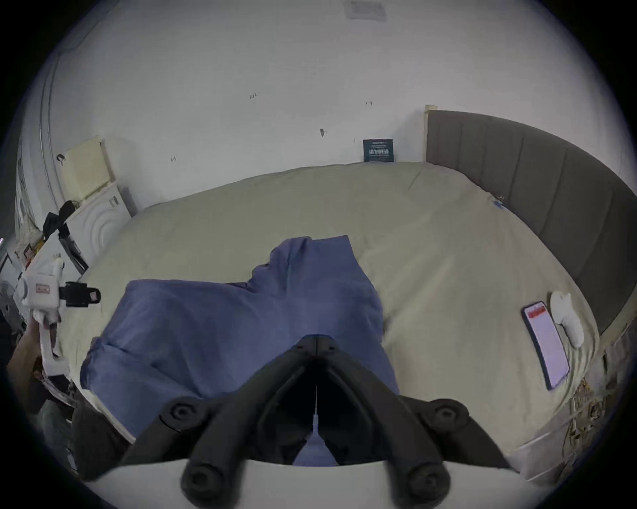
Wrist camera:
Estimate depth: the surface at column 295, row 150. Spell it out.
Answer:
Ninety-three centimetres.
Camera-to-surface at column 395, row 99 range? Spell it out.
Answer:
Seventy-three centimetres.
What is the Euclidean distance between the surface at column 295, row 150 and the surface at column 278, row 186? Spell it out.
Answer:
Thirty-six centimetres.
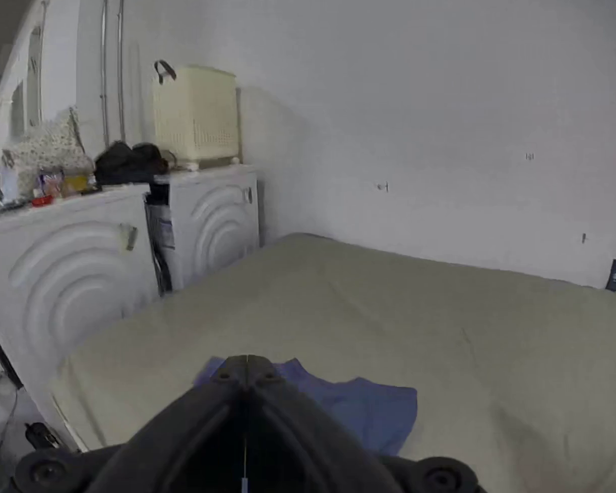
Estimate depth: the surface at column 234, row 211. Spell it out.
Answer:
One hundred twenty centimetres.
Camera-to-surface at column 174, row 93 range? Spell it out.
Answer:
One hundred three centimetres.
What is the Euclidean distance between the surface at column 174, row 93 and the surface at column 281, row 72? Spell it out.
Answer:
Fifty-four centimetres.
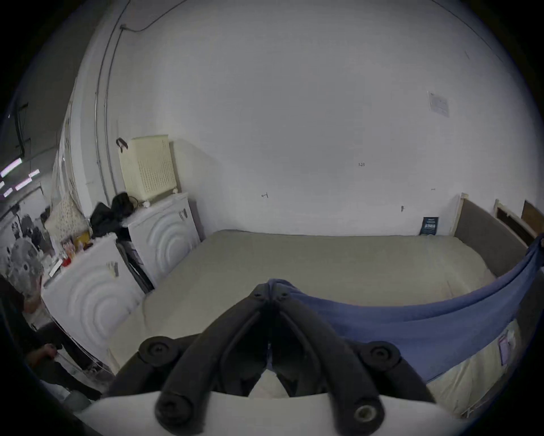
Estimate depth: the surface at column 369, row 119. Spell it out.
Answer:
Seventy-two centimetres.
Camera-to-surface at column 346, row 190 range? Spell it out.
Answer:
Ninety-three centimetres.
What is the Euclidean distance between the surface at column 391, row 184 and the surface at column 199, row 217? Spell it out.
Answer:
One hundred fifty centimetres.
